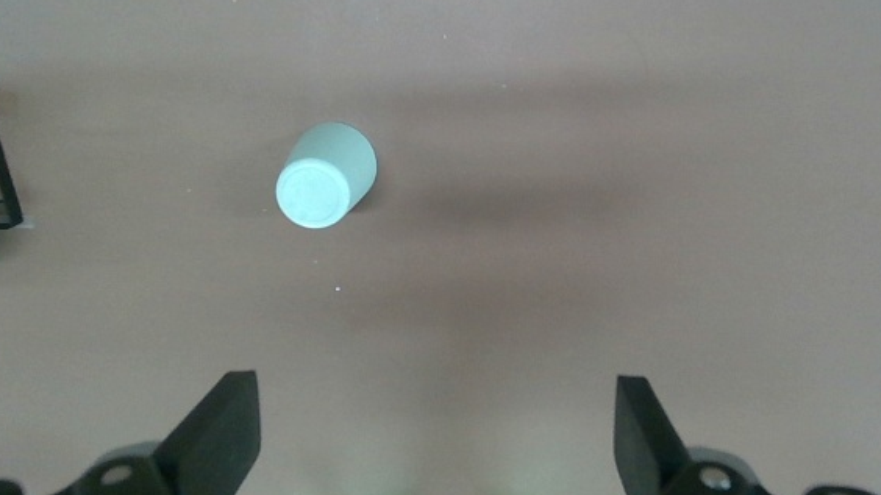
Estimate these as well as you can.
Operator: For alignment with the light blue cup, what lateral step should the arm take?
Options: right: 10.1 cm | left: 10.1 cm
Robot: left: 10.1 cm
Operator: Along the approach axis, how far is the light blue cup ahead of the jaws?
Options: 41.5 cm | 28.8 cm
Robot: 28.8 cm
